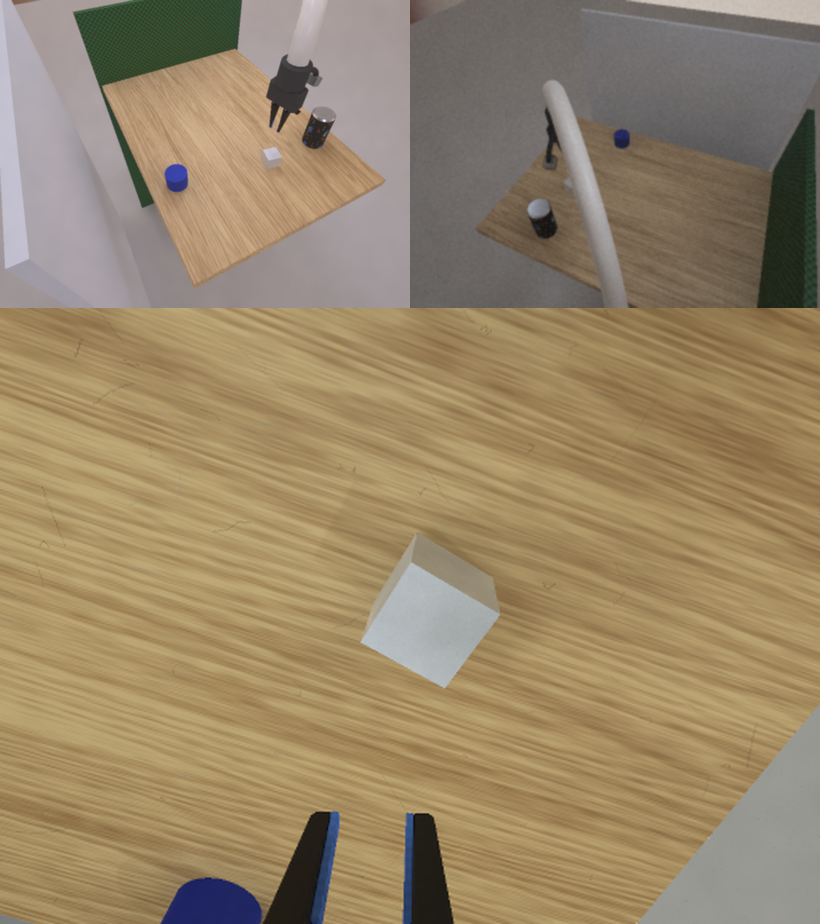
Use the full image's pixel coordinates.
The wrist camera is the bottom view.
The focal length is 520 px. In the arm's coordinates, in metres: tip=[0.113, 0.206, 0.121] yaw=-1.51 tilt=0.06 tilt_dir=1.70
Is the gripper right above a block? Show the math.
Block: at (431, 611)
Going straight down, the gripper lands at: (403, 641)
Gap right in the image ≈ 0.011 m
Gap up in the image ≈ 0.013 m
Image right, in the arm's axes = (cos(yaw), sin(yaw)) = (cos(-1.51), sin(-1.51)) = (0.061, -0.998)
Image up, in the arm's axes = (-sin(yaw), cos(yaw)) = (0.998, 0.061)
Move = gap right * image right + gap up * image up = 0.011 * (0.061, -0.998) + 0.013 * (0.998, 0.061) = (0.014, -0.010) m
New position = tip + move = (0.113, 0.206) + (0.014, -0.010) = (0.127, 0.196) m
Distance to move = sqrt(0.014^2 + (-0.010)^2) = 0.017 m
Lined up (within 0.02 m)? 0.017 < 0.02, so yes
